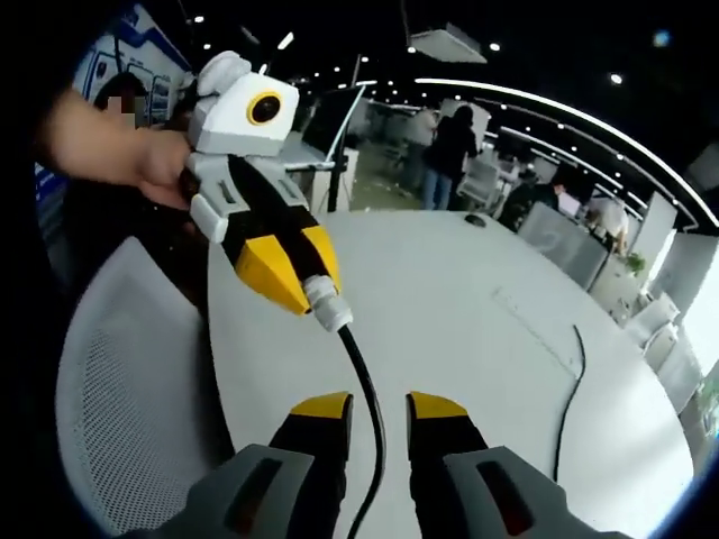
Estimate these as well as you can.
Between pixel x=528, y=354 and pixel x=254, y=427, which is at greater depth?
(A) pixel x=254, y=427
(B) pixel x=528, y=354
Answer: B
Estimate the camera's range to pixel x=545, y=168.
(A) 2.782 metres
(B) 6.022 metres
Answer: A
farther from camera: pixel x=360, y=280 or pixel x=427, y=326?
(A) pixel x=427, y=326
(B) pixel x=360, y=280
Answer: B
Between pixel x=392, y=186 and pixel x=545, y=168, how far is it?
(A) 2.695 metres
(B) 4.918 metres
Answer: A
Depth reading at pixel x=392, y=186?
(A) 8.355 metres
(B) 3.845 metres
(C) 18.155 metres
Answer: B
